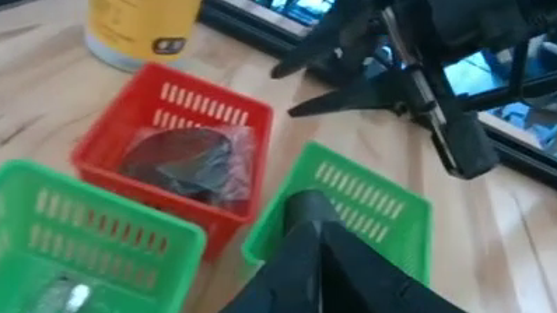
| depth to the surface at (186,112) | 16 inches |
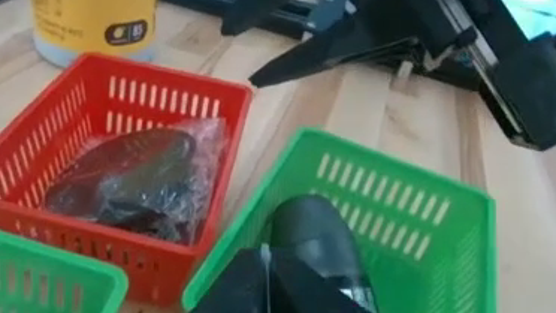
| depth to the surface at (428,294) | 11 inches |
